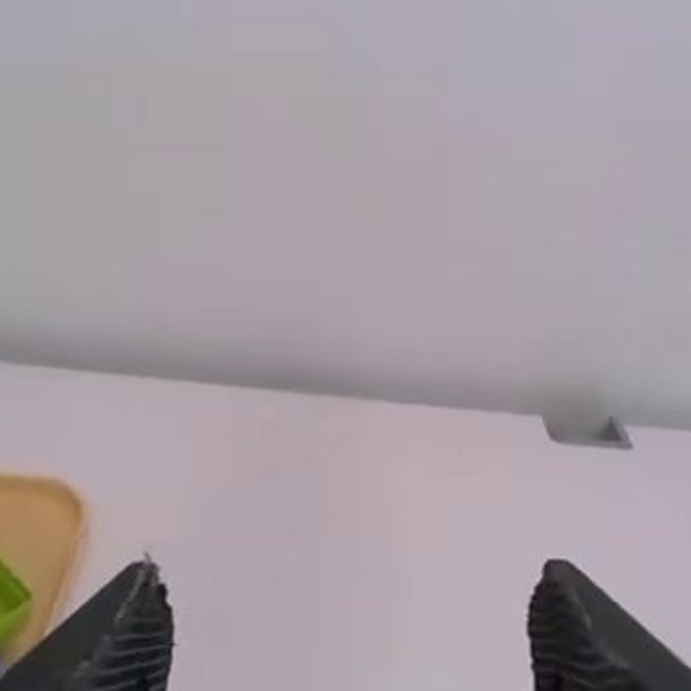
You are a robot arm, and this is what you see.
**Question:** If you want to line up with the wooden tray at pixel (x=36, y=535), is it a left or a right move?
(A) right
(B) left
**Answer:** B

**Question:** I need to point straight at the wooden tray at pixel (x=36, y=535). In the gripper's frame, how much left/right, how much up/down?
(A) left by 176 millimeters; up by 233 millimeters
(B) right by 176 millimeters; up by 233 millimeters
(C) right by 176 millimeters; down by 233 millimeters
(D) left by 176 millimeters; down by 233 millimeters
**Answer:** D

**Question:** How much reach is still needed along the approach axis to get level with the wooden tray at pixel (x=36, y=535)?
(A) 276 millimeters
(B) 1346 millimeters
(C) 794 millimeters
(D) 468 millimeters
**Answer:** A

